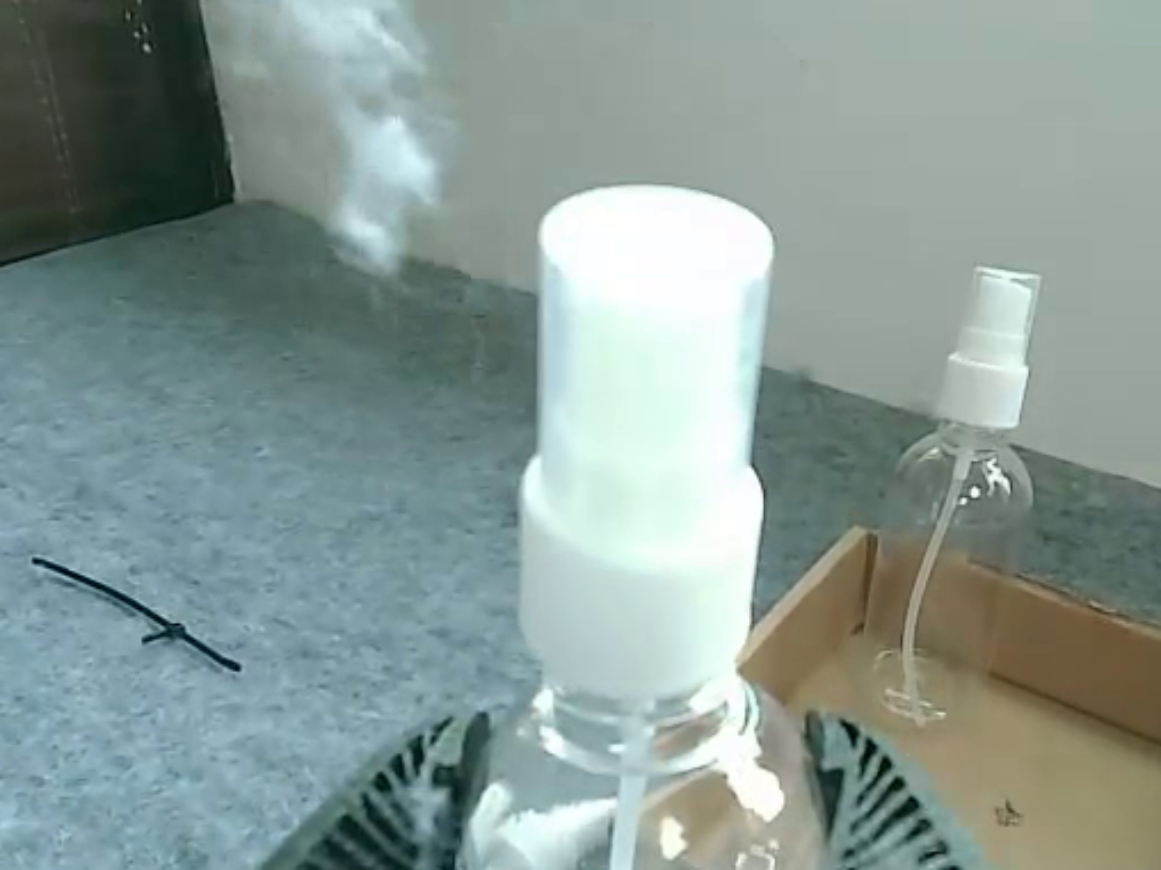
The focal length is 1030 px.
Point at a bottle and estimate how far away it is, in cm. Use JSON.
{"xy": [961, 494], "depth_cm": 29.4}
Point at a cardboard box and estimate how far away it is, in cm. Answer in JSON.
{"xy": [1139, 772], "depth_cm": 32.2}
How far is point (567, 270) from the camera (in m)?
0.078
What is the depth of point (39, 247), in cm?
64.6
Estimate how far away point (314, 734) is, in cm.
32.5
